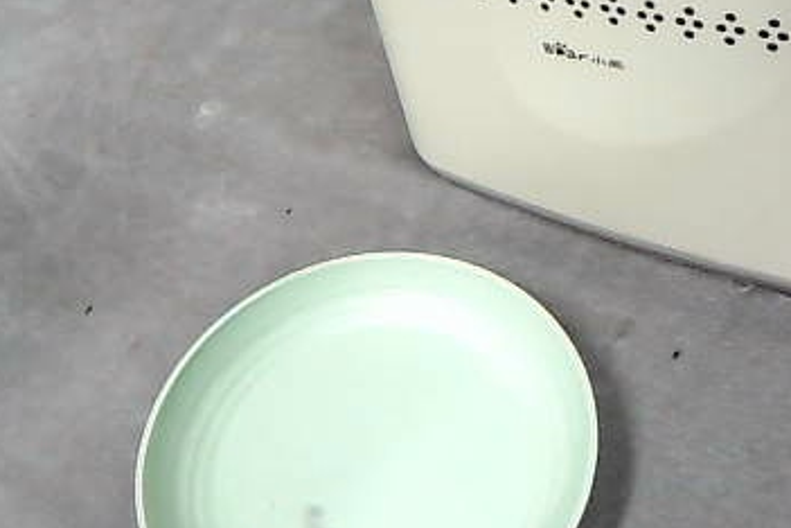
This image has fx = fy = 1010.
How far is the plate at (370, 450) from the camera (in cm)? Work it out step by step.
Physical size: about 19.8 cm
Edges: (151, 406), (594, 475)
Apparent size = sqrt((594 - 151)^2 + (475 - 406)^2) = 448 px
Depth = focal length * physical size / apparent size = 1010 * 19.8 / 448 = 44.6 cm
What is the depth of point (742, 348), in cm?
42.3
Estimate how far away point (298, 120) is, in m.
0.58
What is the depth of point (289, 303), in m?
0.48
